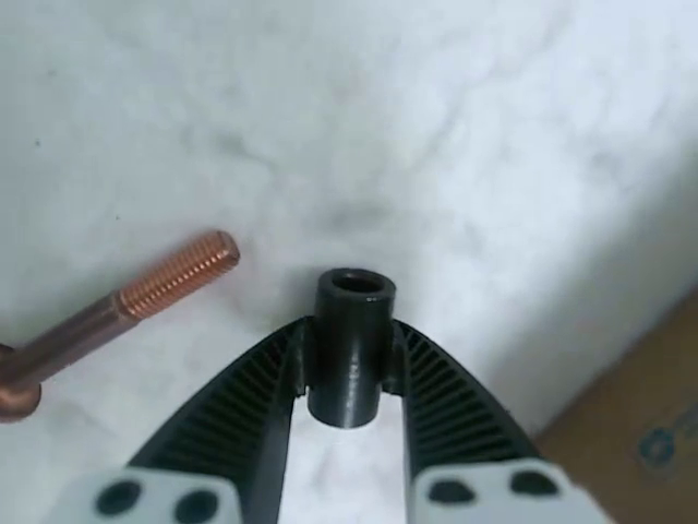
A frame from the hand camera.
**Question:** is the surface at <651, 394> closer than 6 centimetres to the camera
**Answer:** no

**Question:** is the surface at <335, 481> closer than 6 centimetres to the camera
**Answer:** no

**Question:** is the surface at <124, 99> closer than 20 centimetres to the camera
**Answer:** yes

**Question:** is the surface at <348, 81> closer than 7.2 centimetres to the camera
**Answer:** no

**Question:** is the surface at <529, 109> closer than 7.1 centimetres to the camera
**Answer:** no

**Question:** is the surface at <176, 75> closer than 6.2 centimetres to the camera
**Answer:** no

